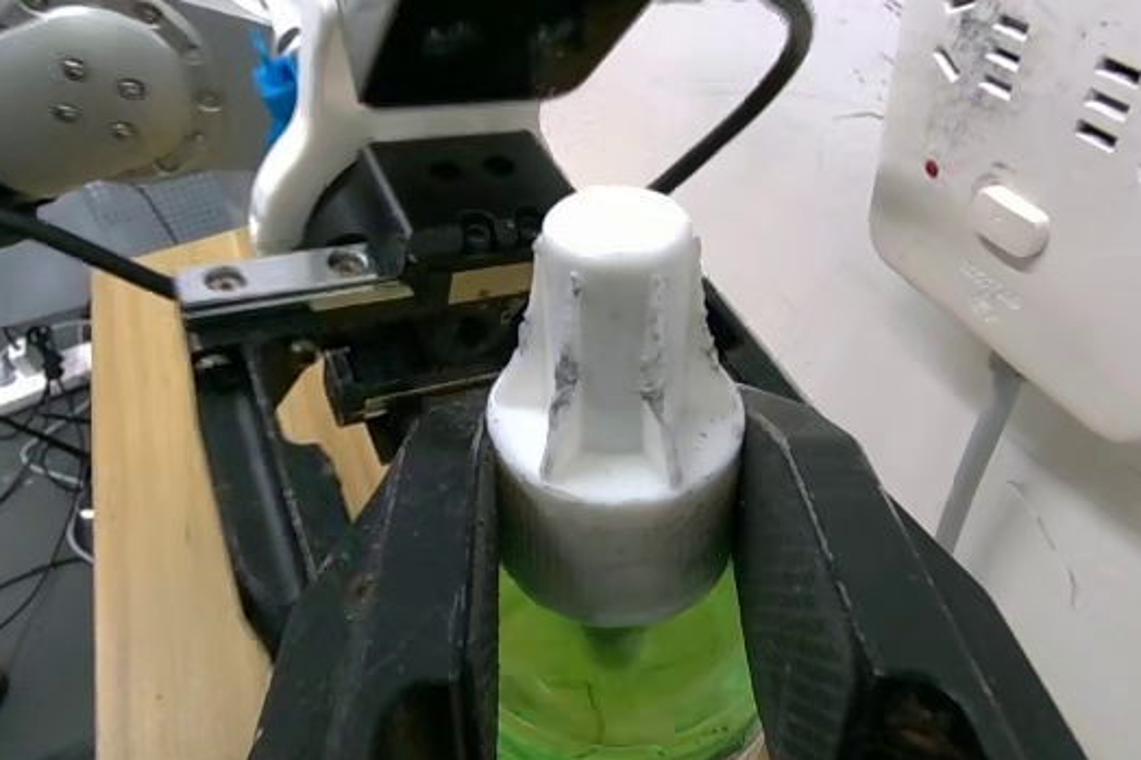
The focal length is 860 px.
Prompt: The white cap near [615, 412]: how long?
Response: 0.044 m.

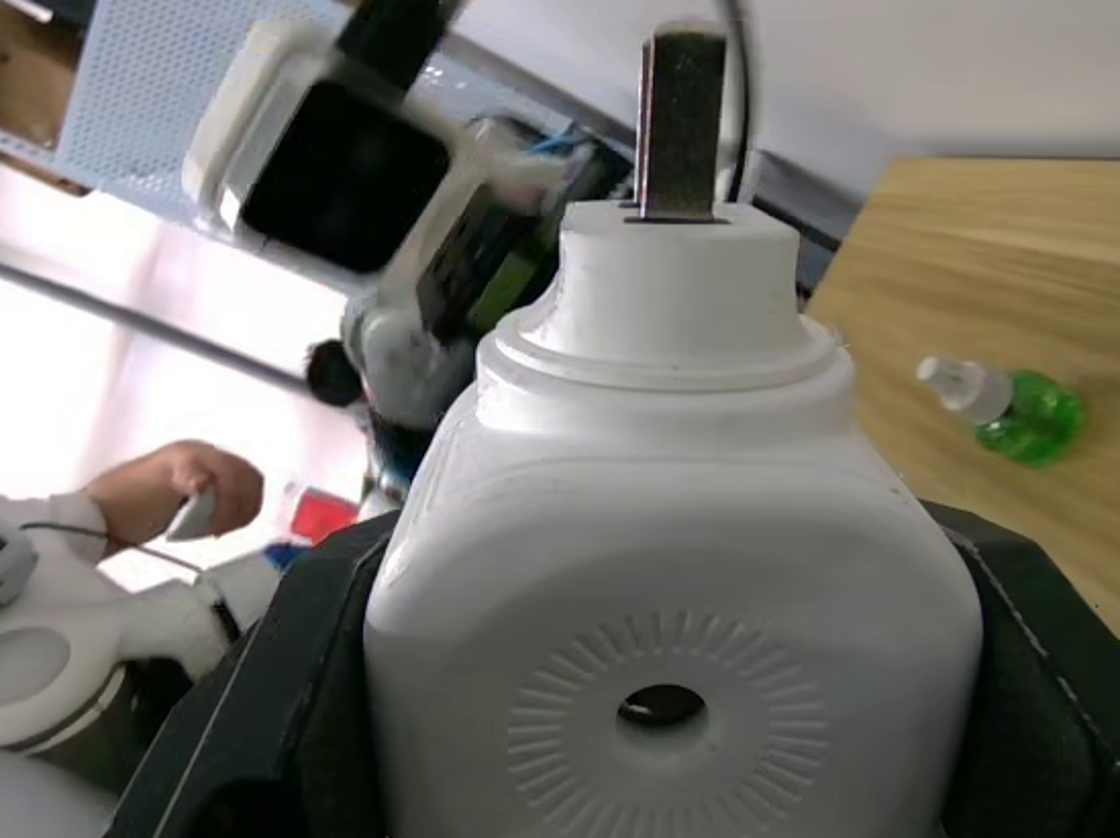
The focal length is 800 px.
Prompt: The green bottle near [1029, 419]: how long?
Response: 0.079 m.

